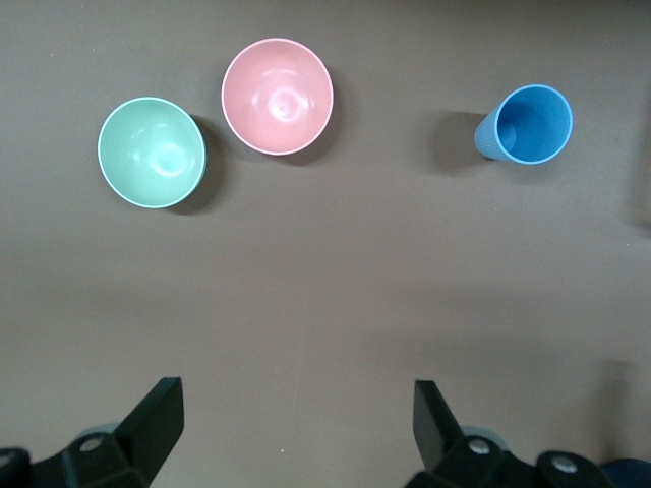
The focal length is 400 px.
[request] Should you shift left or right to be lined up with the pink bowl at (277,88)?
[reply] Left.
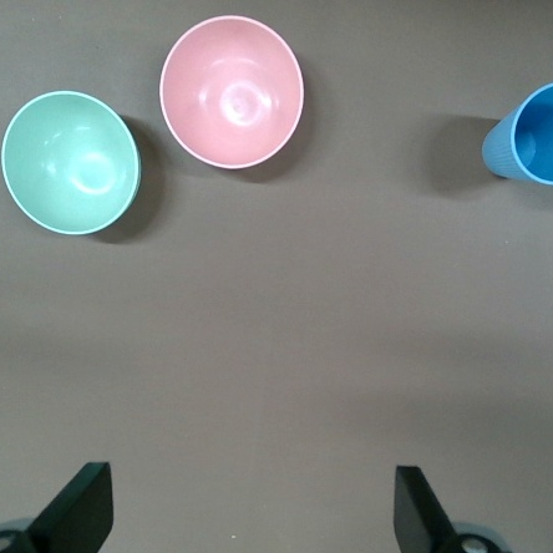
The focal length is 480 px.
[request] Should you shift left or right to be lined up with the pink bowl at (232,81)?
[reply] Left.
